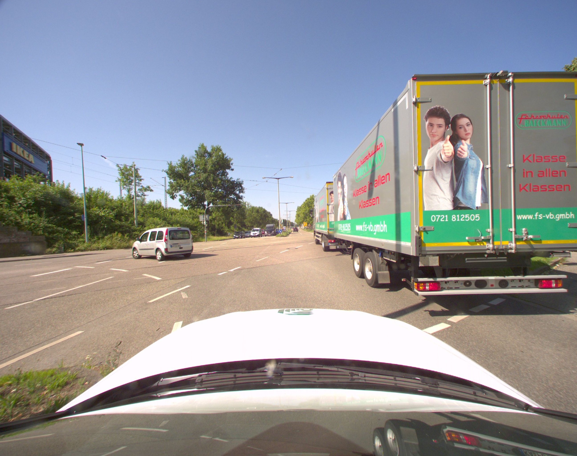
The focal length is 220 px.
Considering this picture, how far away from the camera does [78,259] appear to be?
15.6 meters

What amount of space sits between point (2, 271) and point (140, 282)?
10742 mm

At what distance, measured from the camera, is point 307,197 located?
77072 millimetres

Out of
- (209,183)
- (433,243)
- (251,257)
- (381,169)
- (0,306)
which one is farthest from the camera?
(209,183)

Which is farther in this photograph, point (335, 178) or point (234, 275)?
point (335, 178)

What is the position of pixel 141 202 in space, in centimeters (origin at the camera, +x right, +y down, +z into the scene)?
(-2668, -415, 3817)

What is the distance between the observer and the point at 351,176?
21.3ft

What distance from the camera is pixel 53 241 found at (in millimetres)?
19547

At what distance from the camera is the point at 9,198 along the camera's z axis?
19.9 m

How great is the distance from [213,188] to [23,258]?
35140mm

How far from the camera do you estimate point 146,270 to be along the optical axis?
9.20 metres

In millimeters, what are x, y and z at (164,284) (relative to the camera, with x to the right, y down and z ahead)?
(-3915, 1733, 6594)

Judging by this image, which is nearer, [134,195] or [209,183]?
[134,195]

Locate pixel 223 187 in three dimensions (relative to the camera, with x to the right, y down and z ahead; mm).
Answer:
(-16456, -9169, 51226)

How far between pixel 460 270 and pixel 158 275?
942 centimetres

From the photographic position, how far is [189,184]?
44318mm

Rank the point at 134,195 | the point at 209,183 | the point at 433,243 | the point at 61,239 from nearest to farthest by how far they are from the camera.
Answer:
the point at 433,243
the point at 61,239
the point at 134,195
the point at 209,183

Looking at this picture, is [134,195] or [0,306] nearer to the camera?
[0,306]

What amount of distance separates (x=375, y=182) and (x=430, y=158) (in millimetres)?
1647

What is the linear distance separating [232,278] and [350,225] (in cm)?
413

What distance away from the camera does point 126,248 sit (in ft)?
74.8

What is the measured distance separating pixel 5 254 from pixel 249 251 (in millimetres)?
20531

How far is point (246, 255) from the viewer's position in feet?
41.5
